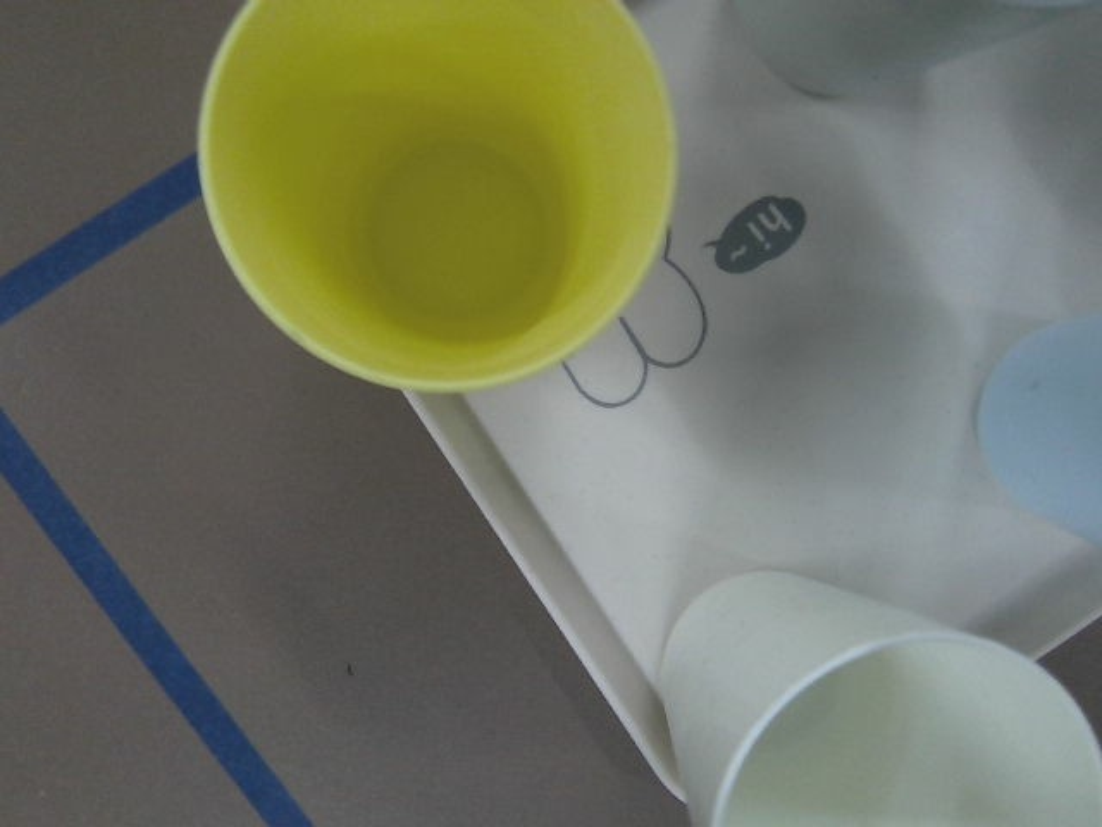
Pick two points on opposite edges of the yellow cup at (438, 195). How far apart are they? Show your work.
True size ≈ 7.5 cm
Opposite edges: (205, 195), (670, 195)
Size in pixels = 670 - 205 = 465 px
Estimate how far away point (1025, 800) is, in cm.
16.8
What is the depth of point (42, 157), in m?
0.204
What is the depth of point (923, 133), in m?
0.222
